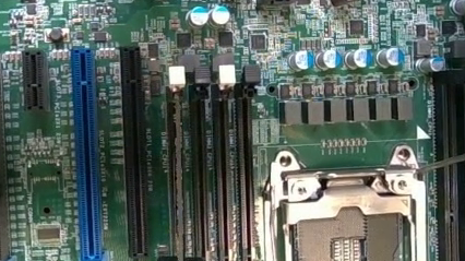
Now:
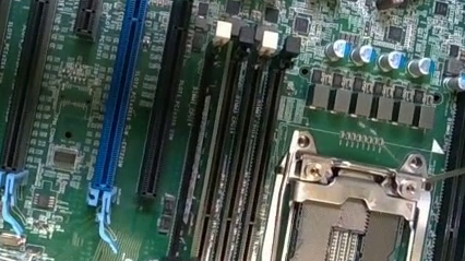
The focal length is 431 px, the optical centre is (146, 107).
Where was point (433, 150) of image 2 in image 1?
[419, 137]
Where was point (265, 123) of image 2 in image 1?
[242, 153]
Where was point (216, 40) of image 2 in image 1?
[172, 86]
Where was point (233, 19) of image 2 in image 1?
[186, 55]
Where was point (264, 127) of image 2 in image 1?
[242, 156]
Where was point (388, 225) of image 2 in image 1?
[387, 224]
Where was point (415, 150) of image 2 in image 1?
[400, 141]
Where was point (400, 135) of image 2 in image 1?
[382, 131]
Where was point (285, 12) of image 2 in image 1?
[239, 33]
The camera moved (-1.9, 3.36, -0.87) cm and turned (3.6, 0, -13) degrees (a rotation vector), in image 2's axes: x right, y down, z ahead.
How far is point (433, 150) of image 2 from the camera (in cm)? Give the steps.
Match in image 1: (419, 137)
Lens distortion: small
Corrected for the turn = (419, 137) rotated by (-3.6, 0, 13) degrees = (405, 226)
Shift in y = 226 − 150 = 76 px
Pixels from centre = 226 − 107 = 119 px
Depth = (focal length × move down − pixels from centre × move ahead) / shift = (431 × 3.36 − 119 × (-0.87)) / 76 = (1448.16 − (-103.53)) / 76 = 1551.69 / 76 = 20.4 cm
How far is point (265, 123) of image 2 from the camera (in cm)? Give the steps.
Match in image 1: (242, 153)
Lens distortion: small
Corrected for the turn = (242, 153) rotated by (-3.6, 0, 13) degrees = (227, 201)
Shift in y = 201 − 123 = 78 px
Pixels from centre = 201 − 107 = 94 px
Depth = (focal length × move down − pixels from centre × move ahead) / shift = (431 × 3.36 − 94 × (-0.87)) / 78 = (1448.16 − (-81.78)) / 78 = 1529.94 / 78 = 19.6 cm
